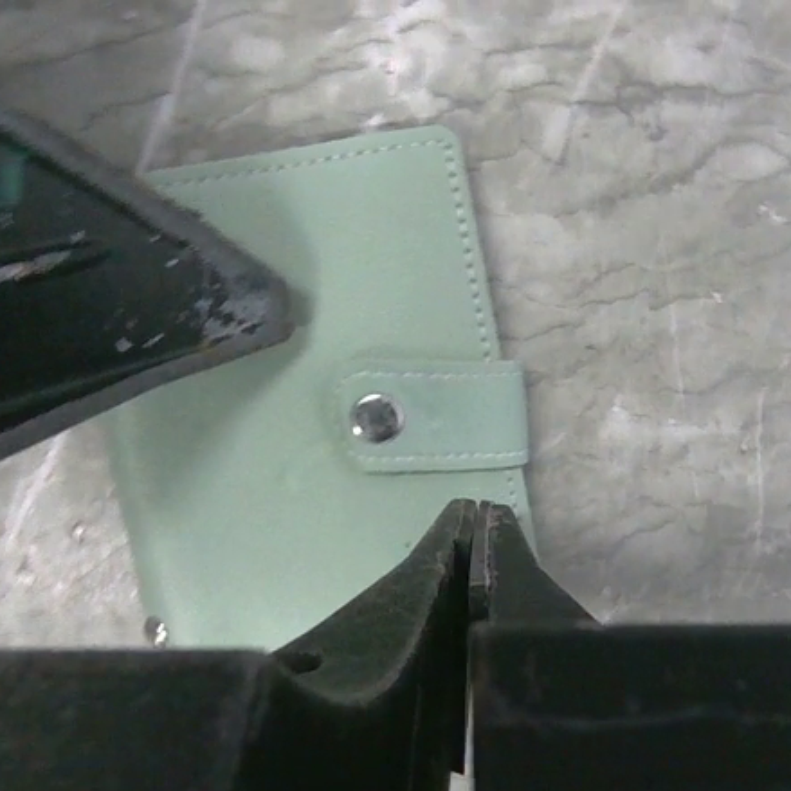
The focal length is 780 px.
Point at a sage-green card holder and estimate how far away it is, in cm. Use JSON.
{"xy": [296, 458], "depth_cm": 16.5}
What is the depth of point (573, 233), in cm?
16.7
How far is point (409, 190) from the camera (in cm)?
15.8
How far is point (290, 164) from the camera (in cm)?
15.5
